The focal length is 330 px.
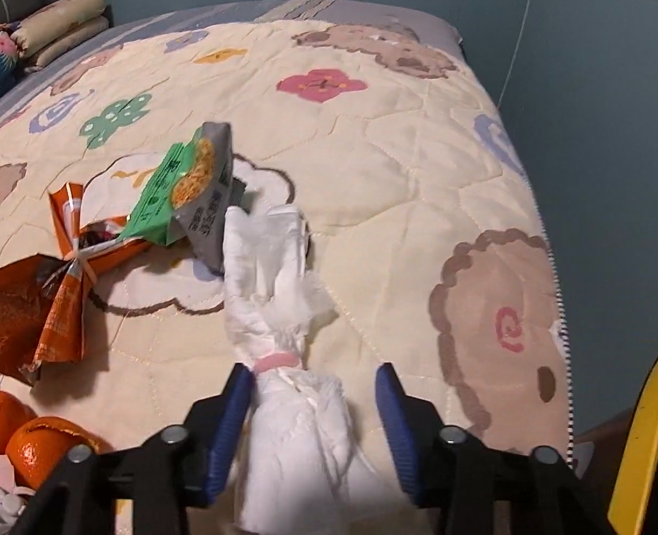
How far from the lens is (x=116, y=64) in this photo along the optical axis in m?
0.402

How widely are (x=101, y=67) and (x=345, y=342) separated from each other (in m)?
0.640

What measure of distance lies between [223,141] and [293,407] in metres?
0.135

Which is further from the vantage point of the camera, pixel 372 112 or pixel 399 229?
pixel 372 112

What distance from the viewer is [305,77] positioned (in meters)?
0.299

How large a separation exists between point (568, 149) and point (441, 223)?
834 millimetres

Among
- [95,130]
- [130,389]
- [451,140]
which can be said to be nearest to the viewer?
[130,389]

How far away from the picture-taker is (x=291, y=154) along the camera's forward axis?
22.1 centimetres

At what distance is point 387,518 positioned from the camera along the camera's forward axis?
93 millimetres

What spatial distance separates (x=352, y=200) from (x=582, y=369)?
2.077ft

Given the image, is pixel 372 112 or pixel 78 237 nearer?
pixel 78 237

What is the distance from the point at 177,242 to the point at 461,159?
20.3 cm

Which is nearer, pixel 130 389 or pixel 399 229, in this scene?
pixel 130 389

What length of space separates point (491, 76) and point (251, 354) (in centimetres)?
159.0

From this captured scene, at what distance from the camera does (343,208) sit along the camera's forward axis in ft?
0.615

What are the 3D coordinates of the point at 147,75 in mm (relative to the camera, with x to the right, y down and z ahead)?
(-242, -268, 346)

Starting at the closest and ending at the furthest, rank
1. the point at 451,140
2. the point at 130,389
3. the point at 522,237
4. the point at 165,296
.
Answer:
the point at 130,389 < the point at 165,296 < the point at 522,237 < the point at 451,140

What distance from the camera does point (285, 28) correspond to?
411 mm

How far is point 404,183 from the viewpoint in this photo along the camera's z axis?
0.202 m

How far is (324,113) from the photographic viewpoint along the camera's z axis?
0.254 meters

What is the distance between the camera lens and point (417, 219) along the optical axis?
18.3cm

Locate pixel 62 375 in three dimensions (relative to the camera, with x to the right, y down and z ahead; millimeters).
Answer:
(-141, 55, 126)

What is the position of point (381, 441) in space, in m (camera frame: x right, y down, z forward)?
(0.021, 0.065, 0.112)
